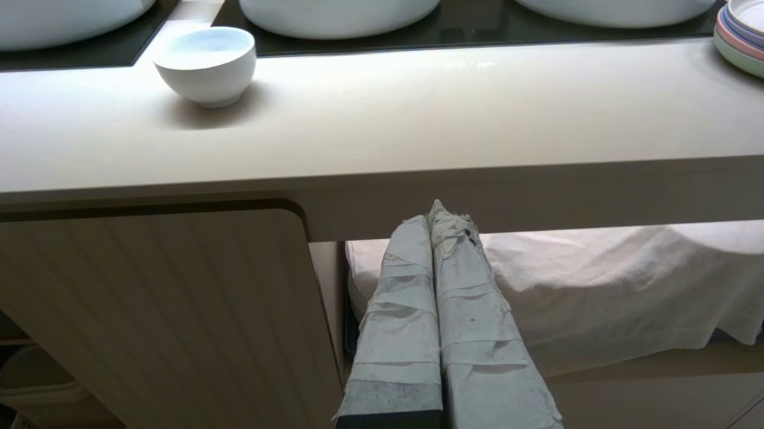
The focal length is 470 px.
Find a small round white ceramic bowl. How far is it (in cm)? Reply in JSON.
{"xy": [190, 53], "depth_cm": 54.3}
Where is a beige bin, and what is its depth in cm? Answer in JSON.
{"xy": [38, 388], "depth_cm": 87.1}
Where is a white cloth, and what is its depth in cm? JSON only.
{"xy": [621, 293], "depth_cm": 74.8}
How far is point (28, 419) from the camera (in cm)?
92.4
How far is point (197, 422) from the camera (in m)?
0.835
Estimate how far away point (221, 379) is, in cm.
72.6
